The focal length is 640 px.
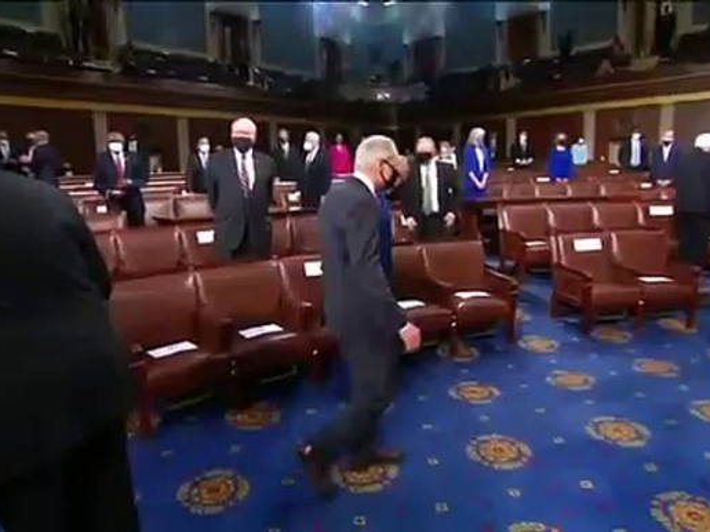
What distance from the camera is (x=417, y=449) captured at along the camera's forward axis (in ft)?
9.24

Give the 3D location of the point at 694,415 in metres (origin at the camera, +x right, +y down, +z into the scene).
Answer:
(1.65, 0.73, 3.07)

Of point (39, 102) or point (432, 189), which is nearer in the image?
point (432, 189)

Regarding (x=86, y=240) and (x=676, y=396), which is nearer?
(x=86, y=240)

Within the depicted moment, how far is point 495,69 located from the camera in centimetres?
1748

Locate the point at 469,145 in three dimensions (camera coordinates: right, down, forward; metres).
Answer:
(1.25, -1.31, 6.95)

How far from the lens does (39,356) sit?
128cm

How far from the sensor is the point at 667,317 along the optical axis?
4754 mm

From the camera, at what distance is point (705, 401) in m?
3.23

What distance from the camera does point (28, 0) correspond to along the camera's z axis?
41.4 ft

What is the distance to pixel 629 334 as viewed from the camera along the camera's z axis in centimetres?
439

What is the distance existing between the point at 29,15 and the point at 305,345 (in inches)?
479

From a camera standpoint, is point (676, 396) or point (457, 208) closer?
point (676, 396)

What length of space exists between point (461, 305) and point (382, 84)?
57.2 ft

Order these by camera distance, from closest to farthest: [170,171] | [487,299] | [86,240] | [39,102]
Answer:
[86,240] → [487,299] → [39,102] → [170,171]

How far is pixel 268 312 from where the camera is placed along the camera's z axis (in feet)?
12.3

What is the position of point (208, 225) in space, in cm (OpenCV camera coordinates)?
(-112, -31, 500)

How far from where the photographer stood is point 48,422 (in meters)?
1.30

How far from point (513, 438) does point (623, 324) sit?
6.99 ft

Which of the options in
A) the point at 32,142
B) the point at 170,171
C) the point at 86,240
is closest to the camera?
the point at 86,240

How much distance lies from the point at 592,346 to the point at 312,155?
14.0 feet

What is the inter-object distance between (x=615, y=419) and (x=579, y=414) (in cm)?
17

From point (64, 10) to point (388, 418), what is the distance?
1277 cm
